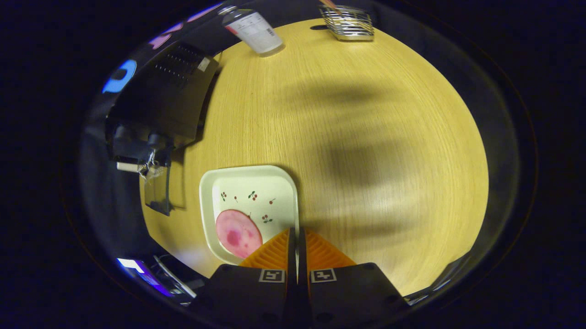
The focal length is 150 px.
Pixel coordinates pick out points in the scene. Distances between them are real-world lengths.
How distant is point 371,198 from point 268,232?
12.2 centimetres

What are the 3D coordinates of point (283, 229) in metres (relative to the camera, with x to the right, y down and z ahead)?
(-0.016, 0.076, 0.157)

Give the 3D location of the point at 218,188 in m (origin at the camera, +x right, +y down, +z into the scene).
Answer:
(-0.112, 0.030, 0.193)

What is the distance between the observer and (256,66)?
0.655ft

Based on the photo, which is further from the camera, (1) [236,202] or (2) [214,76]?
(2) [214,76]

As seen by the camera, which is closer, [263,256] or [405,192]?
[263,256]

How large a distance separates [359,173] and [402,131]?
0.244 ft

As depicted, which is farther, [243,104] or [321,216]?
[243,104]

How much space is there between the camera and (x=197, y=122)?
0.203 metres

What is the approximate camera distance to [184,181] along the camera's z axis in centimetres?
23.5

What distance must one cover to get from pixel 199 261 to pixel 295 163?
33.9cm

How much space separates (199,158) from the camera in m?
0.220

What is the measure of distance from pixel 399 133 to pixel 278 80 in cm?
18.0

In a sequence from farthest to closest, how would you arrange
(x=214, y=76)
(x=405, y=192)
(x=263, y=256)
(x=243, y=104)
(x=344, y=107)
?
(x=214, y=76) > (x=243, y=104) > (x=344, y=107) > (x=405, y=192) > (x=263, y=256)

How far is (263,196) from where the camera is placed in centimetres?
16.9

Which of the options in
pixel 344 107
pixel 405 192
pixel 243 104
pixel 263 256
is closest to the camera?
pixel 263 256

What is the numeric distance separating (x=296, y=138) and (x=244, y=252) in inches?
7.23

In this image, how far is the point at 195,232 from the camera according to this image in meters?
0.223

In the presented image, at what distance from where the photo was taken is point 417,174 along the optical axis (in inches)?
4.70

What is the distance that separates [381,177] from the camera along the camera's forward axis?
13.3 centimetres

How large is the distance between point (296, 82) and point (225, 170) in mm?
165

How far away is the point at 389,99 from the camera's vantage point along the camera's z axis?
13.2 cm

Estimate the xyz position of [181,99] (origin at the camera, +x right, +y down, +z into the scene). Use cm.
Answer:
(-18.7, -13.2, 16.1)
